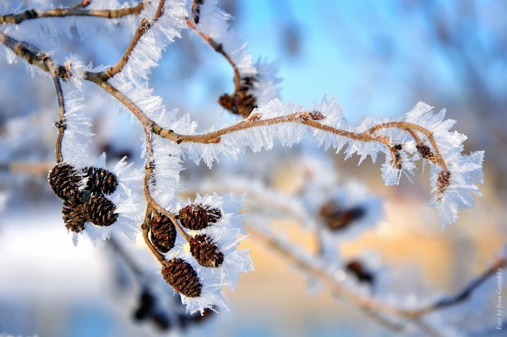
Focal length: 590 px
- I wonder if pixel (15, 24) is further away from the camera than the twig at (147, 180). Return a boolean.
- True
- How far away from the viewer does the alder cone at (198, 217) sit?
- 209 mm.
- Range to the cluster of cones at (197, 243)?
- 209 mm.
